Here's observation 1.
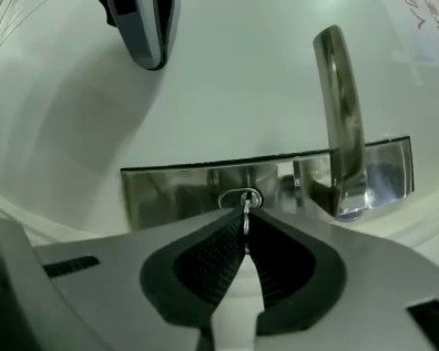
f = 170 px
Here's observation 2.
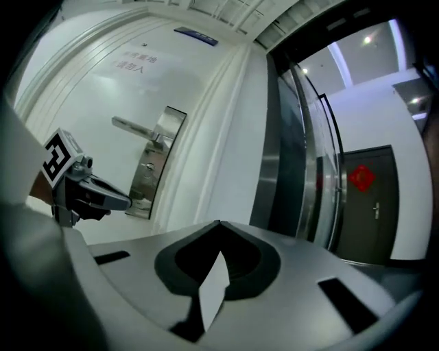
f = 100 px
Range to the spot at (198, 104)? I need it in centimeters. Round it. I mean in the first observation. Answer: 16
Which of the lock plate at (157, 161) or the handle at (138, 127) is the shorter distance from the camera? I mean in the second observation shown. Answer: handle
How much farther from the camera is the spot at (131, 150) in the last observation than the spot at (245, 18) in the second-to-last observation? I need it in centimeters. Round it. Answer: 10
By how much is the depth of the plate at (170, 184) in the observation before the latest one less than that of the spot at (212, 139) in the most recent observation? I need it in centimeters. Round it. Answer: 11
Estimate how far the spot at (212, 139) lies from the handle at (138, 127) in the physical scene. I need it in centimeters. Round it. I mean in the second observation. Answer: 19
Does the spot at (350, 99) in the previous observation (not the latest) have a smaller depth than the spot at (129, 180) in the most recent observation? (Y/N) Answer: Y
